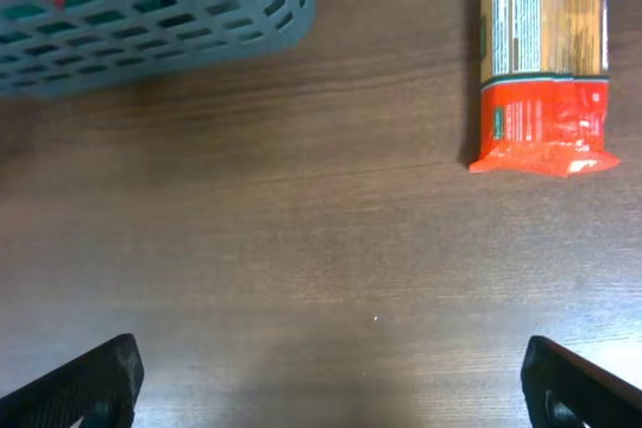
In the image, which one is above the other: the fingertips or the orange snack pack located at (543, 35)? In the image, the orange snack pack located at (543, 35) is above the fingertips.
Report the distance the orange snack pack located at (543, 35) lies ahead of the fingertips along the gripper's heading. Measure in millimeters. 234 mm or so.
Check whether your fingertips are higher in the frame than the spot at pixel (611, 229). No.
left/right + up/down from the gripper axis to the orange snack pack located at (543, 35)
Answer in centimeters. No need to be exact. To center the orange snack pack located at (543, 35) on the tool axis, the gripper moves 15 cm to the right and 7 cm up.
